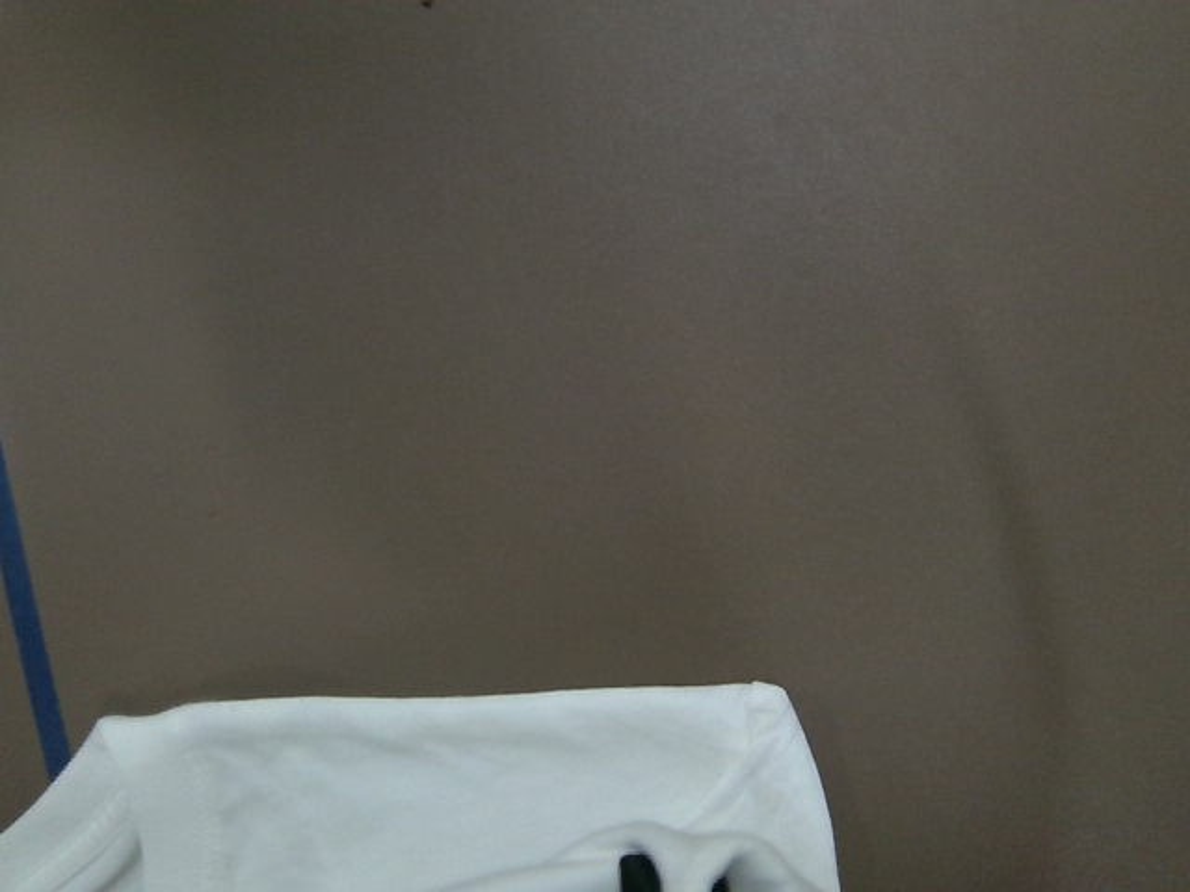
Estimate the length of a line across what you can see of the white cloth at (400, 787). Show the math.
Physical size ≈ 23.7 cm
Edges: (49, 787), (820, 787)
Size in the image = 820 − 49 = 771 px
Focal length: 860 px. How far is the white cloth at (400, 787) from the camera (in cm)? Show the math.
Depth = focal length × physical size ÷ size in the image = 860 × 23.7 ÷ 771 = 26.4 cm
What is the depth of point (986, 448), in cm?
23.6
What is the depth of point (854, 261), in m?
0.24
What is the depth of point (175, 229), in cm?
27.9
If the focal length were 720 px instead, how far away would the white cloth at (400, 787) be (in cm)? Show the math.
Depth = focal length × physical size ÷ size in the image = 720 × 23.7 ÷ 771 = 22.1 cm
